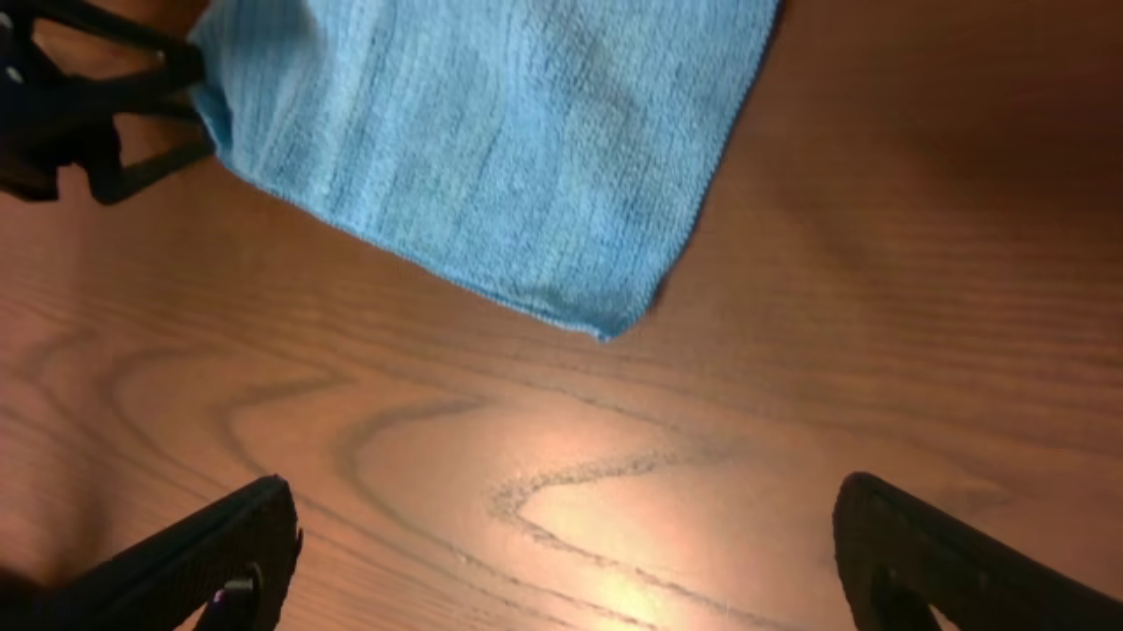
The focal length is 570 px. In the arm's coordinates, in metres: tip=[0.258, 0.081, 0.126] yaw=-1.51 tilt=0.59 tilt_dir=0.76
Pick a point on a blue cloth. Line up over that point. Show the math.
Blue cloth: pixel (493, 132)
Going straight down, the gripper lands at: (697, 405)
Error right in the image ~ -0.091 m
Error up in the image ~ 0.118 m
Image right, in the arm's axes = (cos(yaw), sin(yaw)) = (cos(-1.51), sin(-1.51)) = (0.061, -0.998)
Image up, in the arm's axes = (-sin(yaw), cos(yaw)) = (0.998, 0.061)
Move = error right * image right + error up * image up = -0.091 * (0.061, -0.998) + 0.118 * (0.998, 0.061) = (0.112, 0.098) m
Target = tip + move = (0.258, 0.081) + (0.112, 0.098) = (0.370, 0.179) m
Length of the move = sqrt(0.112**2 + 0.098**2) = 0.149 m
Lined up before the move (within 0.02 m)? 0.149 >= 0.02, so no
